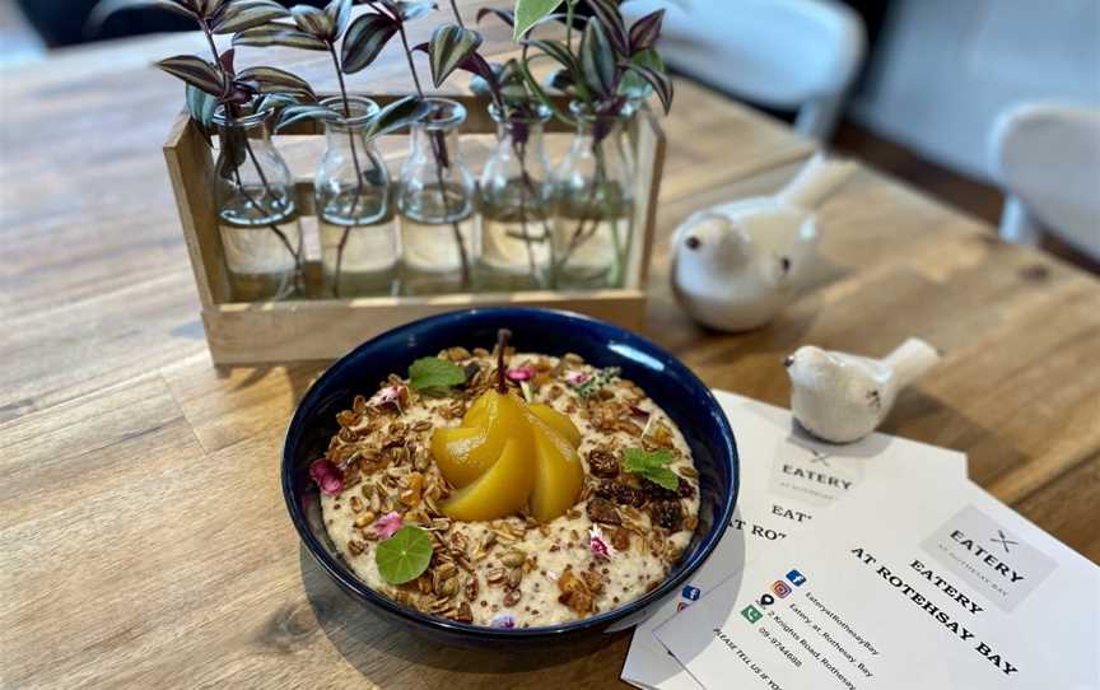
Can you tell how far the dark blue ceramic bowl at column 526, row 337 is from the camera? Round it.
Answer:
61 centimeters
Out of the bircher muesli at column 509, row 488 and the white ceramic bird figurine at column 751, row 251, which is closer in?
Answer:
The bircher muesli
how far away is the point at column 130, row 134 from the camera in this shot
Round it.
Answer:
82 centimeters
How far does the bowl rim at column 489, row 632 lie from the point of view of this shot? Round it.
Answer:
48 centimeters
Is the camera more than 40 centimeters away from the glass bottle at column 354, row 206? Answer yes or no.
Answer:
Yes
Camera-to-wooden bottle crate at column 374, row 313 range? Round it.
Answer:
63 centimeters
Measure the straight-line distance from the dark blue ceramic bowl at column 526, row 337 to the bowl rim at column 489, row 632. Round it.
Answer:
17 centimeters
